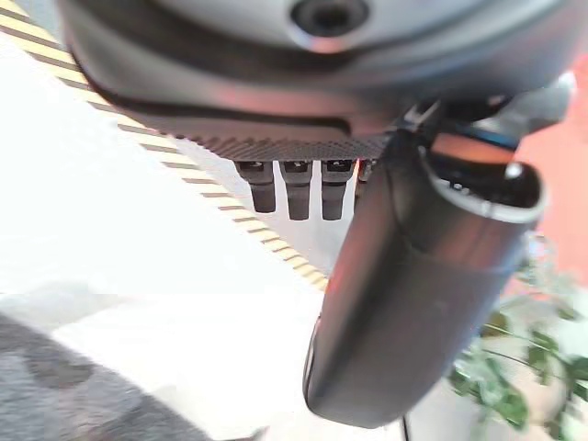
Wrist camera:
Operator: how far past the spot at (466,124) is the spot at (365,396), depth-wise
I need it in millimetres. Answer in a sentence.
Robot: Subtracting the depth of the spot at (466,124) from that of the spot at (365,396) gives 28 mm.
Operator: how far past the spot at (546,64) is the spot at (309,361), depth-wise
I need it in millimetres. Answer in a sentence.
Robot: Subtracting the depth of the spot at (546,64) from that of the spot at (309,361) gives 48 mm.
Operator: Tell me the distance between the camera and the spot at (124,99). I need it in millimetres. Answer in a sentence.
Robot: From where the picture was taken, the spot at (124,99) is about 59 mm away.
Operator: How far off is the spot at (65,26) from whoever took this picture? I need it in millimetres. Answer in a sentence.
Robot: The photo places the spot at (65,26) at a depth of 48 mm.
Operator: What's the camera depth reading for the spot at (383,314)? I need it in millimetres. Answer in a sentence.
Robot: The spot at (383,314) is at a depth of 62 mm.
